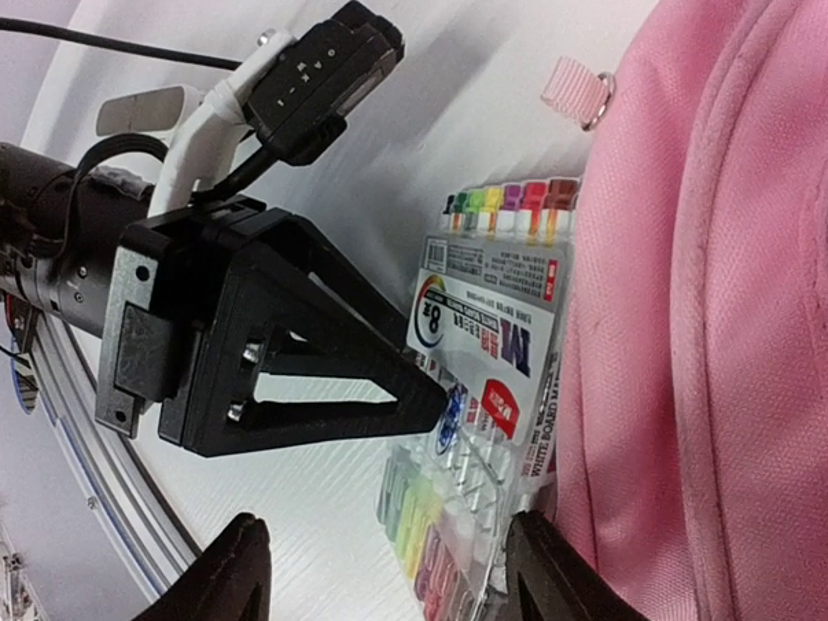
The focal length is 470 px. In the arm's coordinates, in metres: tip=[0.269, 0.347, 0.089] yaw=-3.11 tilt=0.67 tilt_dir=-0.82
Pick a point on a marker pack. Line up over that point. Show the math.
Marker pack: pixel (486, 329)
Going straight down, the gripper lands at: (471, 469)
Error right in the image ≈ 0.001 m
Error up in the image ≈ 0.042 m
Image right, in the arm's axes = (cos(yaw), sin(yaw)) = (cos(-3.11), sin(-3.11)) = (-1.000, -0.032)
Image up, in the arm's axes = (-sin(yaw), cos(yaw)) = (0.032, -1.000)
Move = error right × image right + error up × image up = 0.001 × (-1.000, -0.032) + 0.042 × (0.032, -1.000) = (0.000, -0.042) m
Goal = tip + move = (0.269, 0.347) + (0.000, -0.042) = (0.269, 0.305) m
Distance to move = √(0.000² + (-0.042)²) = 0.042 m
Lined up before moving (within 0.02 m)? 0.042 ≥ 0.02, so no
